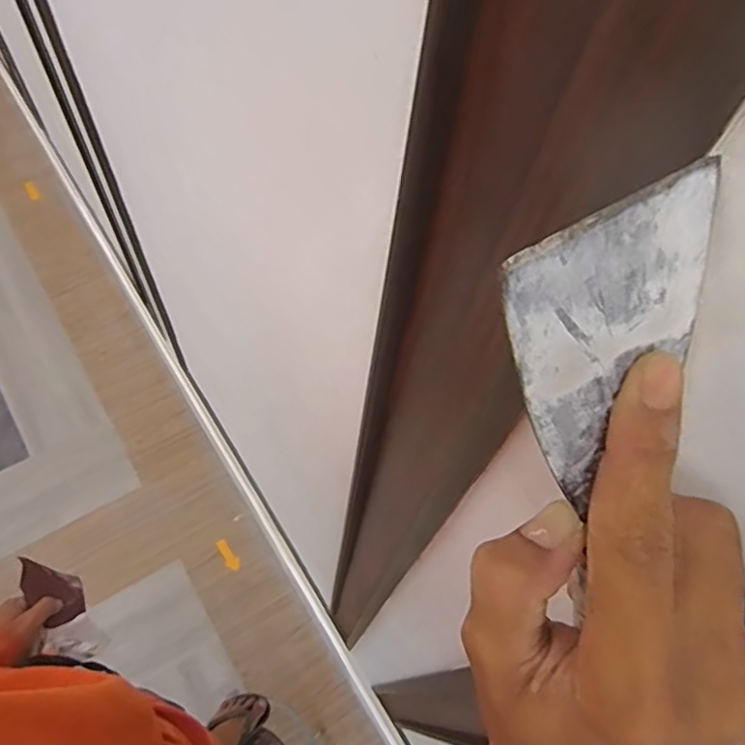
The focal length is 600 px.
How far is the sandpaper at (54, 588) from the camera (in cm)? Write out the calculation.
Endpoints: (46, 566), (47, 629)
Actual size ≈ 8.2 cm
Apparent size = √((47 - 46)² + (629 - 566)²) = 63 px
Distance from the camera = focal length · actual size / apparent size = 600 · 8.2 / 63 = 78.1 cm
